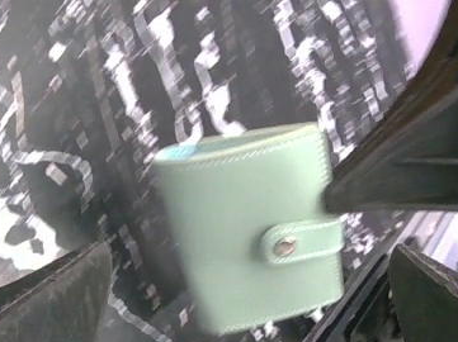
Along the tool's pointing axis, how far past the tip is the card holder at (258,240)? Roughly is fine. 5 centimetres.
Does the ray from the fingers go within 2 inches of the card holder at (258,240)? No.
